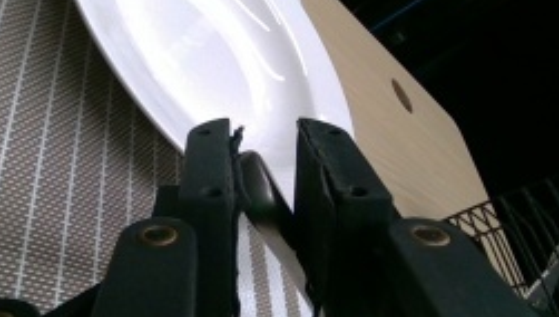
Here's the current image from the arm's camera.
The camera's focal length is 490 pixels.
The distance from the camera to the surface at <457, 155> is 0.724 m.
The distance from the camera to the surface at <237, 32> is 0.305 m.
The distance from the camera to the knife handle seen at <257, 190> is 0.095 m.
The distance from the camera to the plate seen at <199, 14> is 0.280 m.
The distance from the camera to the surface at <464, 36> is 1.788 m.
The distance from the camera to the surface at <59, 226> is 0.154 m.
